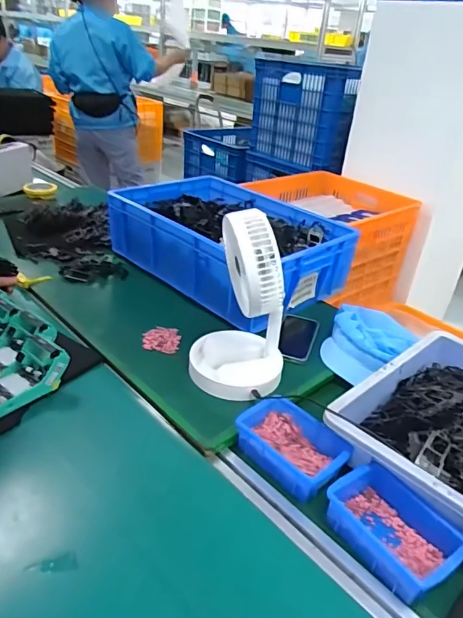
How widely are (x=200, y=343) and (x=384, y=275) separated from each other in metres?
1.100

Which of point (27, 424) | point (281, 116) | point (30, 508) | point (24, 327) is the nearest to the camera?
point (30, 508)

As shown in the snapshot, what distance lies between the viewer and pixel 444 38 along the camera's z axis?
1.548m

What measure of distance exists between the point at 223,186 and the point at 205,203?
0.098 m

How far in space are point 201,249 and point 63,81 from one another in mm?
1596

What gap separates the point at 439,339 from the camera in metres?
0.865

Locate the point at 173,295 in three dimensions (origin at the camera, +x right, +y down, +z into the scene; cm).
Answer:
(-12.9, -3.1, 104.6)

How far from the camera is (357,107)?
66.97 inches

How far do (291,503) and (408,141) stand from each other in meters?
1.592

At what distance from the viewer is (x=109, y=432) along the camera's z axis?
712 mm

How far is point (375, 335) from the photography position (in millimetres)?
891

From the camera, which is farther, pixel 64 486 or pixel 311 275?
pixel 311 275

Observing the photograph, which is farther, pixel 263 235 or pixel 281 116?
pixel 281 116

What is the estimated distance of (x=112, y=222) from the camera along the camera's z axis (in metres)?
1.097

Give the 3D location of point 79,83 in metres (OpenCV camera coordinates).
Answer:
(-0.666, -0.987, 2.062)

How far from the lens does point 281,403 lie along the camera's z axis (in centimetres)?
72.0

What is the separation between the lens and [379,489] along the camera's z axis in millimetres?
623

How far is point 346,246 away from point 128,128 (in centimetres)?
168.9

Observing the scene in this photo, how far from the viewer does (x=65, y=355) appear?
0.734 m

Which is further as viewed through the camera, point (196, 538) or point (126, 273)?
point (126, 273)

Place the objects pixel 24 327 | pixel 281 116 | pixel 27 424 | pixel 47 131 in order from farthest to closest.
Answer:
pixel 47 131, pixel 281 116, pixel 24 327, pixel 27 424

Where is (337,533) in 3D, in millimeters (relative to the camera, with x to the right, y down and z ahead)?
(131, 275, 579)

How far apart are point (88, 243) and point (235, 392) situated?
0.613m
